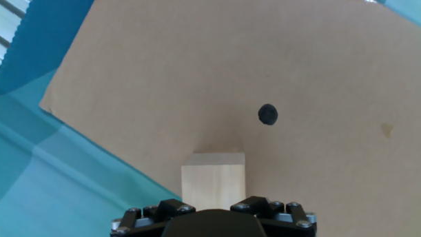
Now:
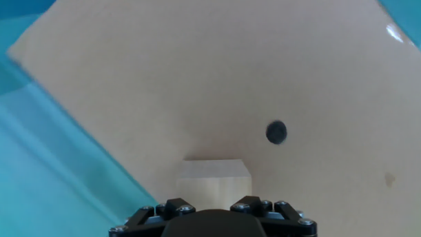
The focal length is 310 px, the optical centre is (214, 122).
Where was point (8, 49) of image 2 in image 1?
[40, 102]
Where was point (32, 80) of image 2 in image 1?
[63, 123]
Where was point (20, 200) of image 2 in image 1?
[76, 220]
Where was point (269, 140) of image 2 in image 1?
[263, 123]
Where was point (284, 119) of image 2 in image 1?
[272, 101]
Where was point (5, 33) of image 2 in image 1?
[34, 91]
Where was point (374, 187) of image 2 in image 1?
[373, 142]
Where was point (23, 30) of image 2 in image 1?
[47, 85]
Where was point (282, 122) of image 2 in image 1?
[271, 105]
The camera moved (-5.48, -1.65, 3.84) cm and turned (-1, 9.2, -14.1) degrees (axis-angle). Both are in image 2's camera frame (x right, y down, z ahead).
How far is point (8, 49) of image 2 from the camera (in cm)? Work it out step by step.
In image 1: (40, 102)
Lens distortion: small
With the camera's turn undone = (40, 102) rotated by (1, -9.2, 14.1) degrees = (-20, 41)
Parallax in x = -20 − 8 = -28 px
Pixels from centre = -20 − 214 = -234 px
Depth = (focal length × move right − pixels from centre × move ahead) ÷ parallax = (310 × (-5.48) − (-234) × 3.84) ÷ (-28) = (-1698.8 − (-898.56)) ÷ (-28) = -800.24 ÷ (-28) = 28.6 cm
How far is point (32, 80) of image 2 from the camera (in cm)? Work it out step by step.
In image 1: (63, 123)
Lens distortion: small
With the camera's turn undone = (63, 123) rotated by (1, -9.2, 14.1) degrees = (1, 70)
Parallax in x = 1 − 32 = -31 px
Pixels from centre = 1 − 214 = -213 px
Depth = (focal length × move right − pixels from centre × move ahead) ÷ parallax = (310 × (-5.48) − (-213) × 3.84) ÷ (-31) = (-1698.8 − (-817.92)) ÷ (-31) = -880.88 ÷ (-31) = 28.4 cm
